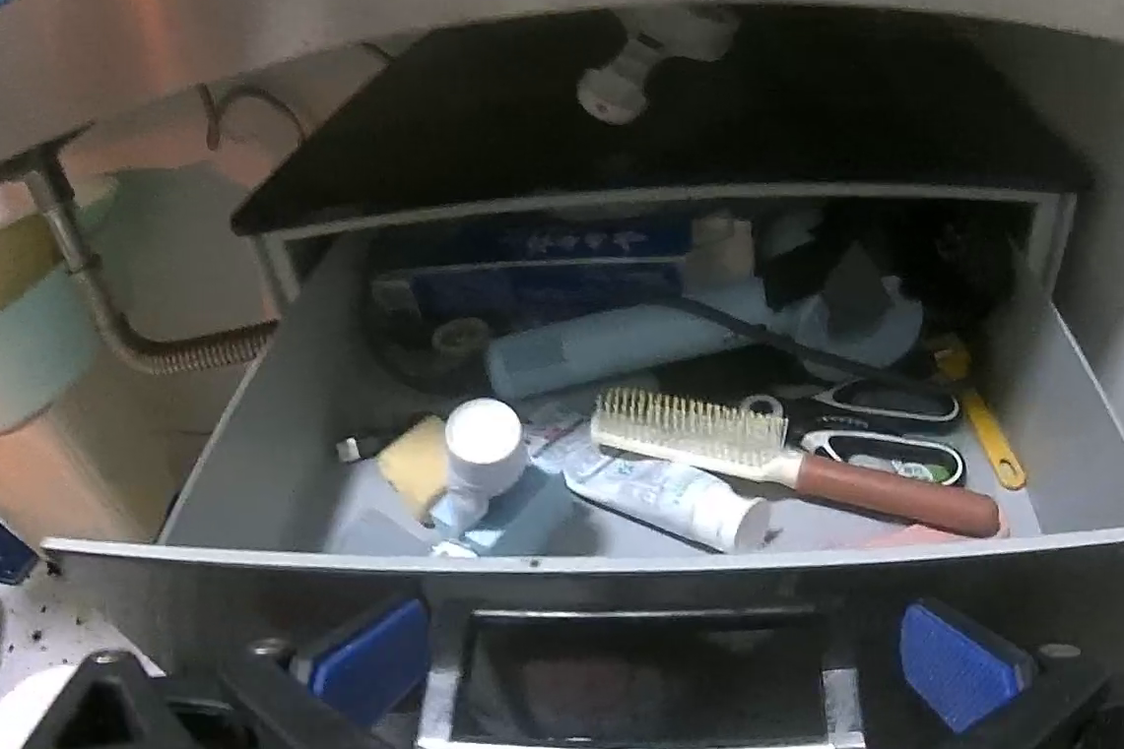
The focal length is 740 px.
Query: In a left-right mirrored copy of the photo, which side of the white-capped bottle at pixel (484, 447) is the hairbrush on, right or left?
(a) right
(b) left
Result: (b)
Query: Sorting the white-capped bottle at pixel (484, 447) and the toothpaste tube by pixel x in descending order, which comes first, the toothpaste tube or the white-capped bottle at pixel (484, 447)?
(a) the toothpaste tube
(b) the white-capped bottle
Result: (a)
